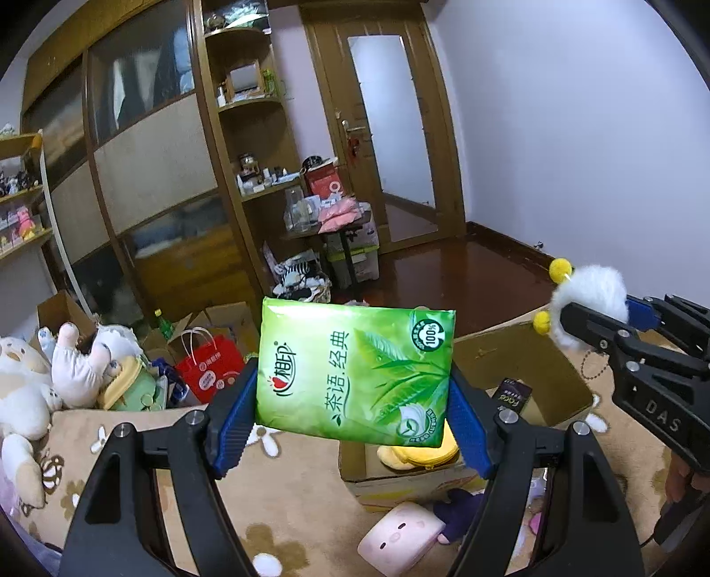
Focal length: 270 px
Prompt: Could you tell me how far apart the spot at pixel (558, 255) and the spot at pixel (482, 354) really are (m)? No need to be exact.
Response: roughly 1.38 m

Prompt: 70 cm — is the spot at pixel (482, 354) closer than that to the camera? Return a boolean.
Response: true

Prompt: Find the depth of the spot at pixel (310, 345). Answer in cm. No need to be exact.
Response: roughly 9 cm

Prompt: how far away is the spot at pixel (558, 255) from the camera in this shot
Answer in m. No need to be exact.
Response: roughly 1.21 m

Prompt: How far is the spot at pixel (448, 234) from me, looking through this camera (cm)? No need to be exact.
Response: roughly 205 cm

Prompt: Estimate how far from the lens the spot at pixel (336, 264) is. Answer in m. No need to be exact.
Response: roughly 1.55 m

